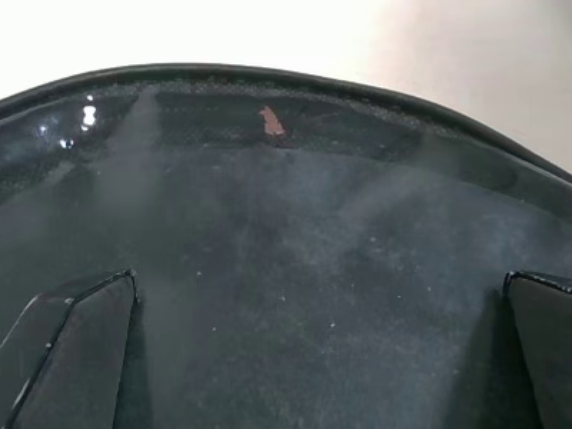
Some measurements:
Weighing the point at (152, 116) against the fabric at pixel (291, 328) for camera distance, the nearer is the fabric at pixel (291, 328).
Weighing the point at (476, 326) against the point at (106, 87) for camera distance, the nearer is the point at (476, 326).
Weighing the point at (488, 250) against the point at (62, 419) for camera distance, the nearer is the point at (62, 419).
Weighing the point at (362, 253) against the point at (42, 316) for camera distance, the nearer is the point at (42, 316).
